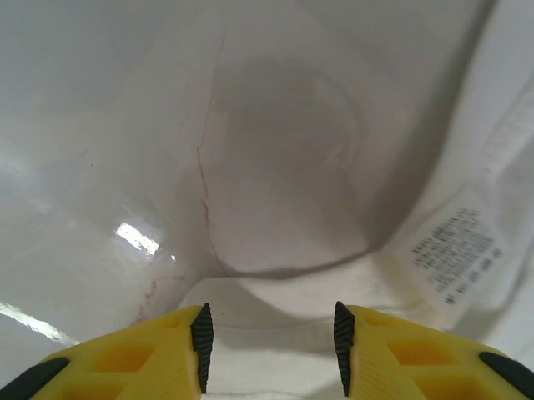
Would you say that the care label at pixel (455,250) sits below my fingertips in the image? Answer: No.
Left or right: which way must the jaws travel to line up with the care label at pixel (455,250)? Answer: Right!
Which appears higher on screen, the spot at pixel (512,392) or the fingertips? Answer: The fingertips are higher in the camera image.
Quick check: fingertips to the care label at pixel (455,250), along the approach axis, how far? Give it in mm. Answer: 25 mm or so.
